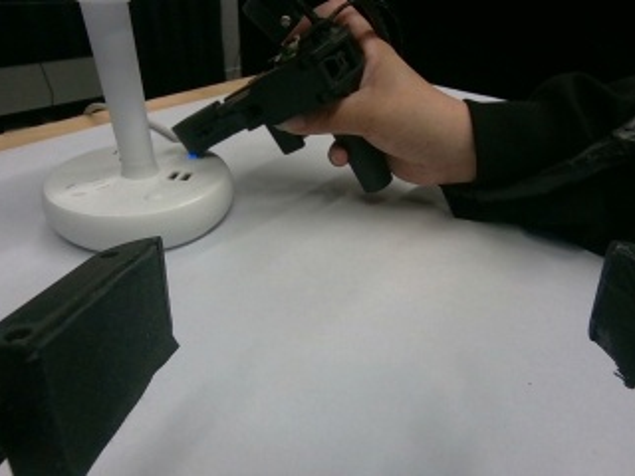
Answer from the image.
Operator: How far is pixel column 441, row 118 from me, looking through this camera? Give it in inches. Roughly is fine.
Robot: It's roughly 11 in from the lens.
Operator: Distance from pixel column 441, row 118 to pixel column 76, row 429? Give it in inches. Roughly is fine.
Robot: roughly 10 in
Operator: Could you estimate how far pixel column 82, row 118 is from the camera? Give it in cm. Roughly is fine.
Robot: I'd estimate 52 cm.
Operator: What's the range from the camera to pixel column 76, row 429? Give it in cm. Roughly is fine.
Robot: I'd estimate 7 cm.
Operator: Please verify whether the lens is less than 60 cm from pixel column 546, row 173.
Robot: Yes
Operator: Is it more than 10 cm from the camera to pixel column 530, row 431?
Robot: Yes
